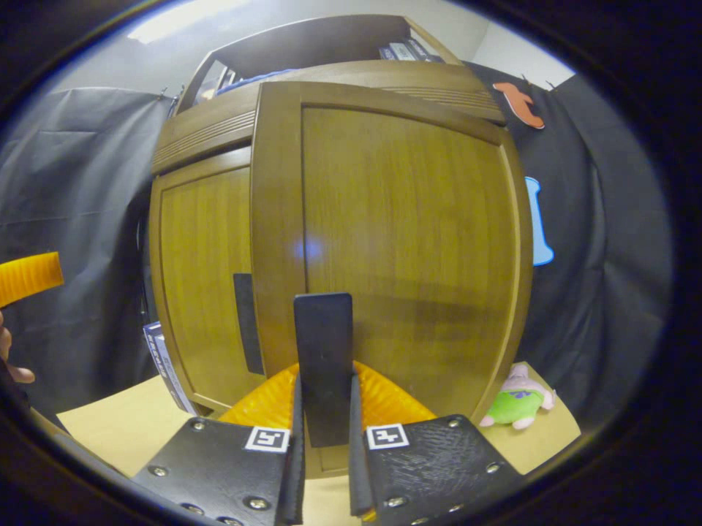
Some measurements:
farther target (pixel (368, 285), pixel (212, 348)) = pixel (212, 348)
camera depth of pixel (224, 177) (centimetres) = 25.7
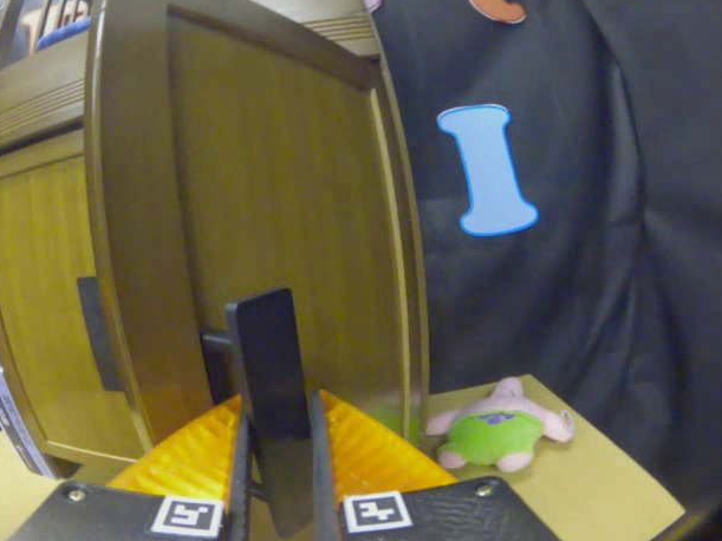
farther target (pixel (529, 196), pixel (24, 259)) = pixel (529, 196)
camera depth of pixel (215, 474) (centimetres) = 9.0
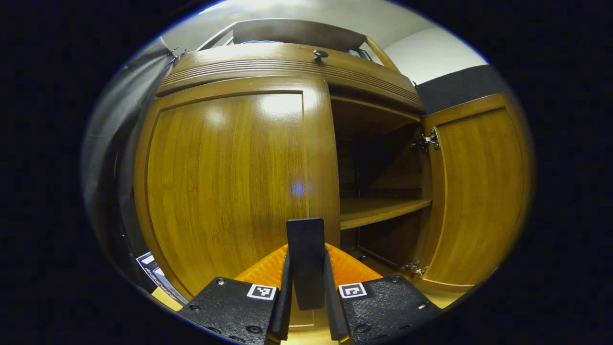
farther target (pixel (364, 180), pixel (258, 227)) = pixel (364, 180)
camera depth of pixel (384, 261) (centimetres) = 39.4
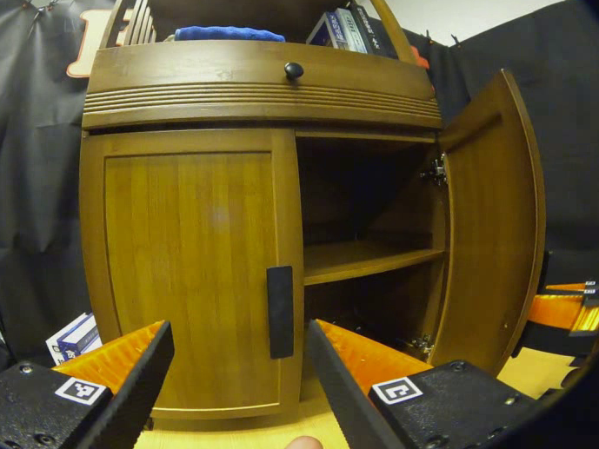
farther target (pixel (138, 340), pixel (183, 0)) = pixel (183, 0)
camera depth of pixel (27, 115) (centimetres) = 40.1
